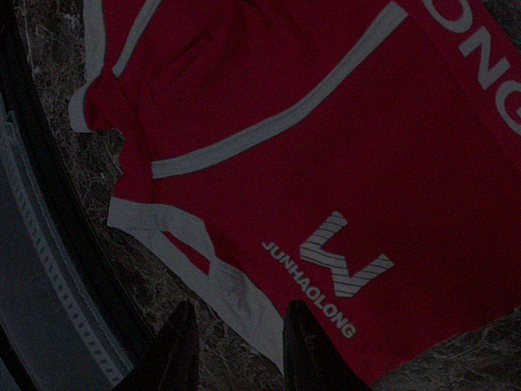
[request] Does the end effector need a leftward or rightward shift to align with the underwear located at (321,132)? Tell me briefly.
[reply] Should be right.
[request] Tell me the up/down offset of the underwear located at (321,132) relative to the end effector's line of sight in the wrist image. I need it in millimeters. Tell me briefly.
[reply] Should be 46mm up.
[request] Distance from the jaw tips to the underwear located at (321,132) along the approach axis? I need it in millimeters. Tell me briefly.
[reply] The underwear located at (321,132): 59mm.
